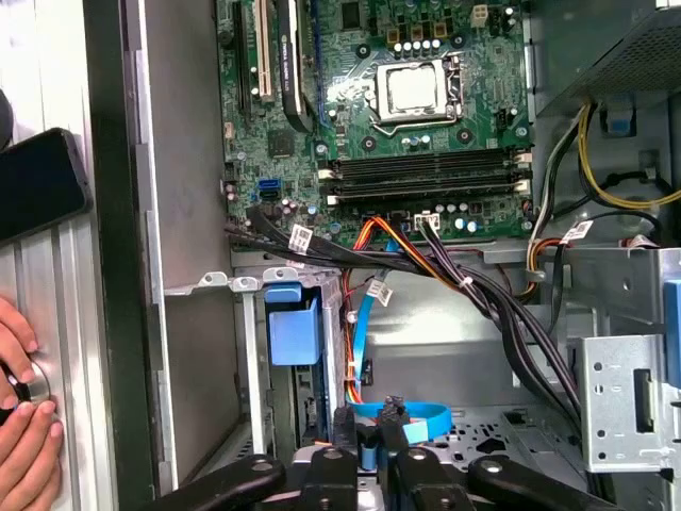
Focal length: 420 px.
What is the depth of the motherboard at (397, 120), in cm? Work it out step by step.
True size ~ 24.1 cm
Edge pixels: (223, 123), (528, 118)
Size in the image = sqrt((528 - 223)**2 + (123 - 118)**2) = 305 px
Depth = focal length * true size / size in the image = 420 * 24.1 / 305 = 33.2 cm
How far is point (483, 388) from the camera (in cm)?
34.8
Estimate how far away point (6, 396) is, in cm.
35.5
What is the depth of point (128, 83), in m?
0.194
